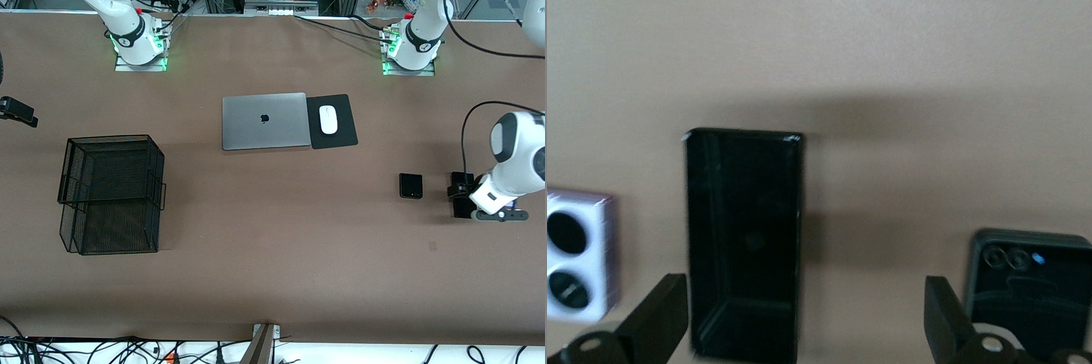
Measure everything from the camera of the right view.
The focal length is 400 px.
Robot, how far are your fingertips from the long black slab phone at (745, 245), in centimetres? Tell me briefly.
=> The long black slab phone at (745, 245) is located 8.8 centimetres from the end effector's fingertips.
